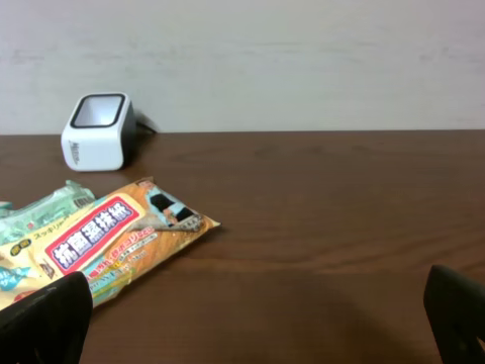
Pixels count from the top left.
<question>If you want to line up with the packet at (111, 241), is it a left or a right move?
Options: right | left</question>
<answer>left</answer>
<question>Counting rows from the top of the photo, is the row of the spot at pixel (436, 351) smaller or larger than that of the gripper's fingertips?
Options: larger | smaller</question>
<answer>larger</answer>
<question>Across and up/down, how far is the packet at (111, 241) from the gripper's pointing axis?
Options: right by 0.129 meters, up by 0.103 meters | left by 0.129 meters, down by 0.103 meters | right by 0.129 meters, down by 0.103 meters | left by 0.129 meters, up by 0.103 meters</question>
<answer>left by 0.129 meters, down by 0.103 meters</answer>
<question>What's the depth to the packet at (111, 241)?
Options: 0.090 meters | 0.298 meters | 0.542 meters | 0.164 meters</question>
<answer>0.298 meters</answer>
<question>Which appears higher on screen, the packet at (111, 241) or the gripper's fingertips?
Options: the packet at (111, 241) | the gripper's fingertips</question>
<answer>the packet at (111, 241)</answer>
